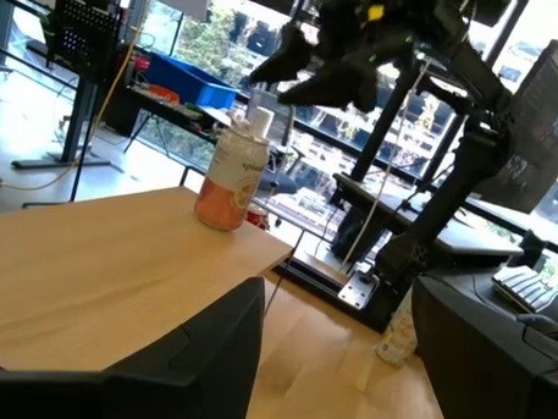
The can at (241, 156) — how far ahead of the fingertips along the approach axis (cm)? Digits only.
36.7

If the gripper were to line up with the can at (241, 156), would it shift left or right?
left

